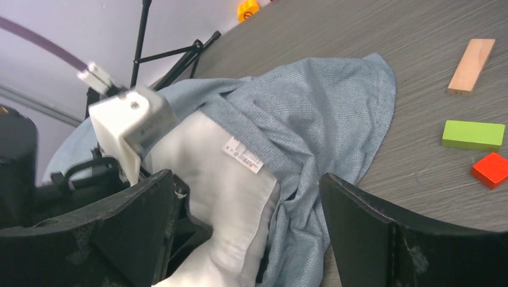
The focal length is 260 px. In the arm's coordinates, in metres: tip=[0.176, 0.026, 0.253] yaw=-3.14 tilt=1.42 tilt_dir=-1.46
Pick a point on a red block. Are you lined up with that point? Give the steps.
Red block: pixel (492, 169)
Spot straight below the gripper: (357, 238)
Offset right in the image ~ 0.149 m
Offset up in the image ~ 0.050 m
Image right, in the arm's axes = (cos(yaw), sin(yaw)) = (cos(-3.14), sin(-3.14)) = (-1.000, -0.002)
Image up, in the arm's axes = (-sin(yaw), cos(yaw)) = (0.002, -1.000)
Move = offset right * image right + offset up * image up = 0.149 * (-1.000, -0.002) + 0.050 * (0.002, -1.000) = (-0.149, -0.050) m
New position = tip + move = (0.176, 0.026) + (-0.149, -0.050) = (0.027, -0.024) m
Distance to move = sqrt((-0.149)**2 + (-0.050)**2) = 0.157 m
Lined up (within 0.02 m)? 0.157 >= 0.02, so no
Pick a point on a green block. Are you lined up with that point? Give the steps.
Green block: pixel (473, 134)
Spot straight below the gripper: (357, 238)
Offset right in the image ~ 0.148 m
Offset up in the image ~ 0.091 m
Image right, in the arm's axes = (cos(yaw), sin(yaw)) = (cos(-3.14), sin(-3.14)) = (-1.000, -0.002)
Image up, in the arm's axes = (-sin(yaw), cos(yaw)) = (0.002, -1.000)
Move = offset right * image right + offset up * image up = 0.148 * (-1.000, -0.002) + 0.091 * (0.002, -1.000) = (-0.148, -0.091) m
New position = tip + move = (0.176, 0.026) + (-0.148, -0.091) = (0.028, -0.065) m
Distance to move = sqrt((-0.148)**2 + (-0.091)**2) = 0.174 m
Lined up (within 0.02 m)? 0.174 >= 0.02, so no
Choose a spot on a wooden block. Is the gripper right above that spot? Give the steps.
Wooden block: pixel (472, 66)
Spot straight below the gripper: (357, 238)
Offset right in the image ~ 0.178 m
Offset up in the image ~ 0.184 m
Image right, in the arm's axes = (cos(yaw), sin(yaw)) = (cos(-3.14), sin(-3.14)) = (-1.000, -0.002)
Image up, in the arm's axes = (-sin(yaw), cos(yaw)) = (0.002, -1.000)
Move = offset right * image right + offset up * image up = 0.178 * (-1.000, -0.002) + 0.184 * (0.002, -1.000) = (-0.178, -0.184) m
New position = tip + move = (0.176, 0.026) + (-0.178, -0.184) = (-0.002, -0.158) m
Distance to move = sqrt((-0.178)**2 + (-0.184)**2) = 0.256 m
Lined up (within 0.02 m)? 0.256 >= 0.02, so no
